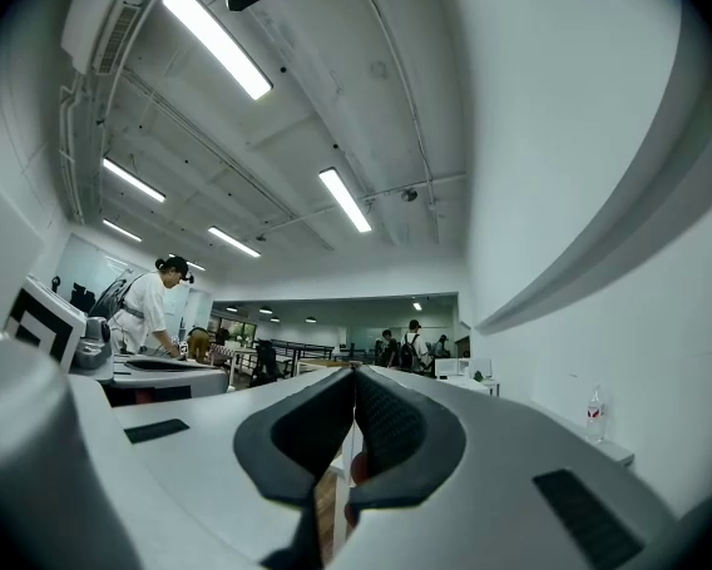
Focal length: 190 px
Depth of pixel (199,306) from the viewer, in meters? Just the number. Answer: 5.39
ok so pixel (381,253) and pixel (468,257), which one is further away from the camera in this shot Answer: pixel (381,253)
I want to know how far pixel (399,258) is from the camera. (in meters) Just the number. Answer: 3.67
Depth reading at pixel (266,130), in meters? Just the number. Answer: 1.76
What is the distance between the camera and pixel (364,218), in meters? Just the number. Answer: 2.46
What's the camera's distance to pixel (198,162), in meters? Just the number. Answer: 2.24
